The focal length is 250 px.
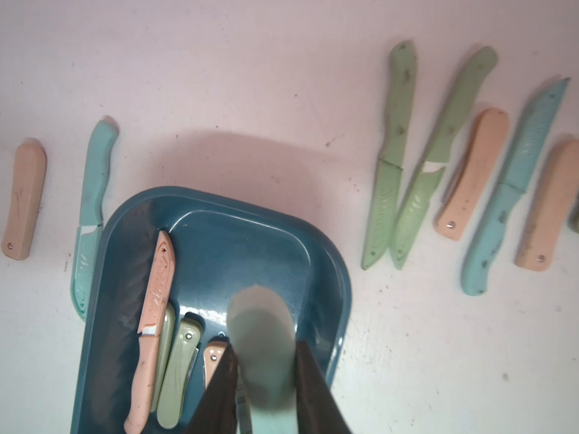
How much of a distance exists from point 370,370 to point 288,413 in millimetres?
177

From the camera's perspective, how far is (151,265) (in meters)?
0.208

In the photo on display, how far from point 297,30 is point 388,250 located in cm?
19.1

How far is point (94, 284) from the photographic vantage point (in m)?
0.166

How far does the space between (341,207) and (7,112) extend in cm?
31.1

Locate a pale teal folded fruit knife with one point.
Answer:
(260, 332)

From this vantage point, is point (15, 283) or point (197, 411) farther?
point (15, 283)

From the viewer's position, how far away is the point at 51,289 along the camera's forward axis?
8.67 inches

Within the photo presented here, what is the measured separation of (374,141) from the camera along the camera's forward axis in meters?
0.214

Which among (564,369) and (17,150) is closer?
(17,150)

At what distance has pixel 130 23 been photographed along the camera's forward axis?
0.201 m

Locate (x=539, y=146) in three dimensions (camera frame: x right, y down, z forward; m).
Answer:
(0.198, -0.053, 0.211)

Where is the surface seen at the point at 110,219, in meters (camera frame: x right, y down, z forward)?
(-0.124, 0.002, 0.161)

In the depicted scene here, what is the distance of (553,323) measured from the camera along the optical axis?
0.232 m

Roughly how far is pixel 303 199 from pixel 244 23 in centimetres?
14.6

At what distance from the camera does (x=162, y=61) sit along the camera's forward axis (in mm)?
204

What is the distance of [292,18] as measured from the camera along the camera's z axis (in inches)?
8.08
